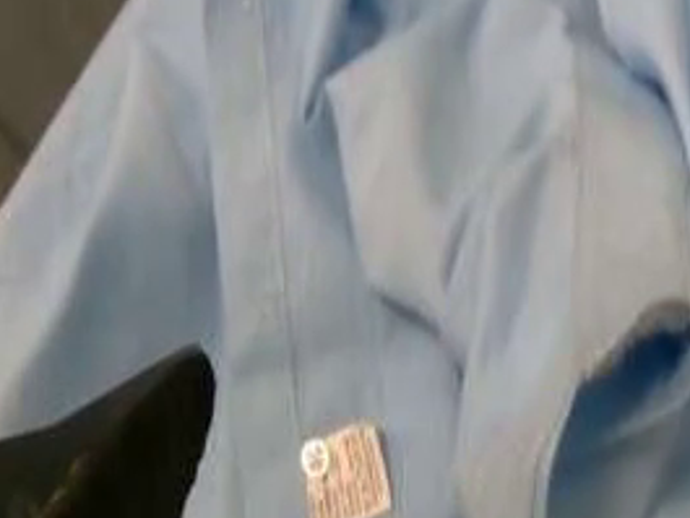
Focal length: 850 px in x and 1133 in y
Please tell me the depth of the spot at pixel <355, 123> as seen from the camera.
Approximately 290 mm.

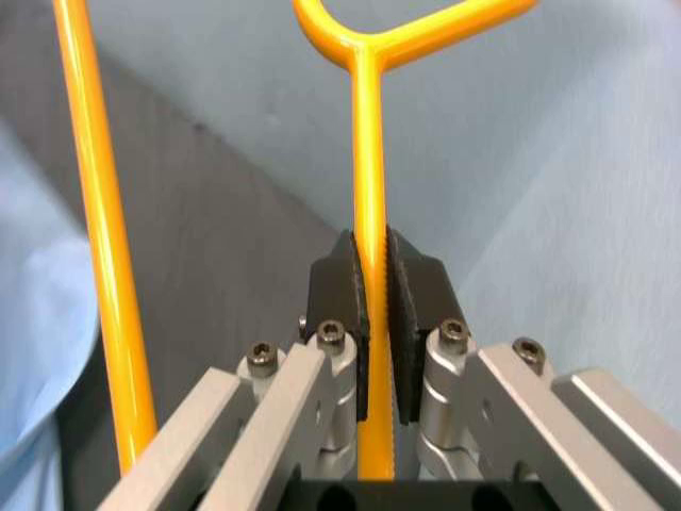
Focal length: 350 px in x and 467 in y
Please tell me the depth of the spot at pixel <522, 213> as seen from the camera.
Approximately 389 mm.

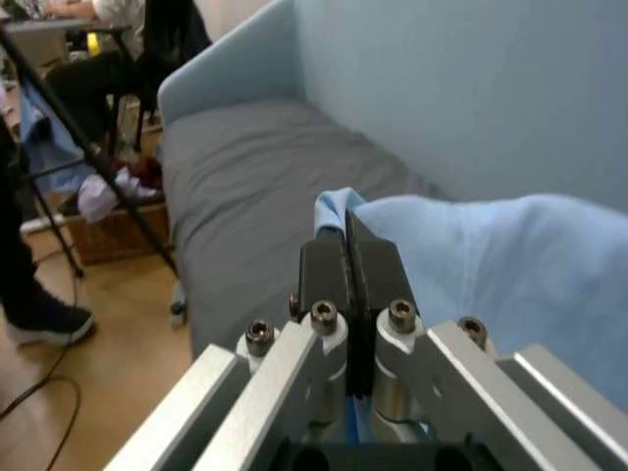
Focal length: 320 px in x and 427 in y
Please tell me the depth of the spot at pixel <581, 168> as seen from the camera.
Approximately 494 mm.

